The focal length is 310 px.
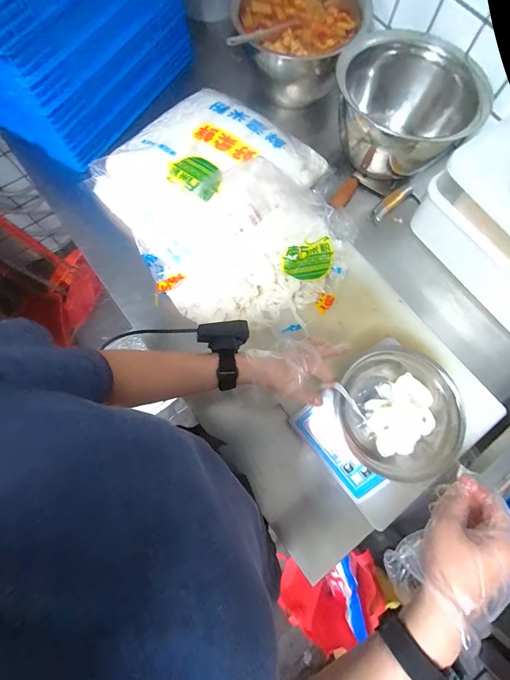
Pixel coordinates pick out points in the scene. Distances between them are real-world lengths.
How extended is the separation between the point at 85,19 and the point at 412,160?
65.7 centimetres

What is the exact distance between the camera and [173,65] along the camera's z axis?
2.437 ft

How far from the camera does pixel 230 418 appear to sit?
69.3cm

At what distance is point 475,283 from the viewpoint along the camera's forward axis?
631 mm

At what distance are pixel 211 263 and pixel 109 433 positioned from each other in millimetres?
417

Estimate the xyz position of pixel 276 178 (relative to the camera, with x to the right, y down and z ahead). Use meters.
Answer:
(0.037, -0.284, 0.541)

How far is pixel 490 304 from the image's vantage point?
623mm

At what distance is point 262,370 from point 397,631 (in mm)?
287

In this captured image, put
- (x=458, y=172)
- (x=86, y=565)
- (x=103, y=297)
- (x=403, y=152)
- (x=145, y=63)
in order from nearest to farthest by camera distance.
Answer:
(x=86, y=565), (x=458, y=172), (x=403, y=152), (x=145, y=63), (x=103, y=297)

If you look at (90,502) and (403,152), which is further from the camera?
(403,152)

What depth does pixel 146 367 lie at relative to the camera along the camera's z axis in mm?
383

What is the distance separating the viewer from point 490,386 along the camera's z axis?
0.672m

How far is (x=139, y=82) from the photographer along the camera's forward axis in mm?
692

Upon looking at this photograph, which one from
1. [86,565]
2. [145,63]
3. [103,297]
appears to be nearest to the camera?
[86,565]

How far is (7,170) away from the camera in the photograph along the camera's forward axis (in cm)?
117.5

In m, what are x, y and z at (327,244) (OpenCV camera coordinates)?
(0.135, -0.178, 0.573)

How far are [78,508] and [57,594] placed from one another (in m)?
0.036

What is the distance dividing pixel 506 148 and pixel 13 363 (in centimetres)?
71.6

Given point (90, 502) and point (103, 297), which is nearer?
point (90, 502)

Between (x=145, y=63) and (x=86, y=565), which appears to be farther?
(x=145, y=63)

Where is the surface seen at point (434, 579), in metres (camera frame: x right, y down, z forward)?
(0.162, 0.217, 0.278)

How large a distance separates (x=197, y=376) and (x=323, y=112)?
2.493ft

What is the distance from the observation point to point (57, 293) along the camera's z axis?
1360 mm
